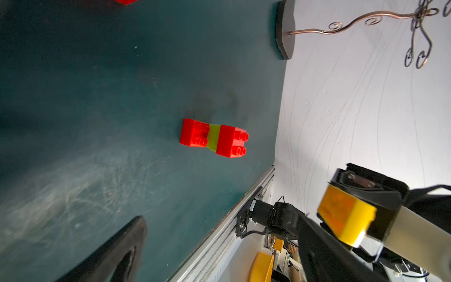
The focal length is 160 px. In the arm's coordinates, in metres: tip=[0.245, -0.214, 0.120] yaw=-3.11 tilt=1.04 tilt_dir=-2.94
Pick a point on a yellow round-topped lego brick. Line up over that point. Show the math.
Yellow round-topped lego brick: at (345, 219)
Spot straight below the gripper: (124, 174)
Gap right in the image ≈ 0.073 m
Gap up in the image ≈ -0.022 m
Image right, in the arm's axes = (cos(yaw), sin(yaw)) = (cos(-3.11), sin(-3.11)) = (-1.000, -0.032)
Image up, in the arm's axes = (-sin(yaw), cos(yaw)) = (0.032, -1.000)
Move = gap right × image right + gap up × image up = 0.073 × (-1.000, -0.032) + (-0.022) × (0.032, -1.000) = (-0.074, 0.020) m
New position = tip + move = (0.245, -0.214) + (-0.074, 0.020) = (0.171, -0.194) m
Distance to move = √((-0.074)² + 0.020²) = 0.077 m
Lined up before moving (within 0.02 m)? 0.077 ≥ 0.02, so no
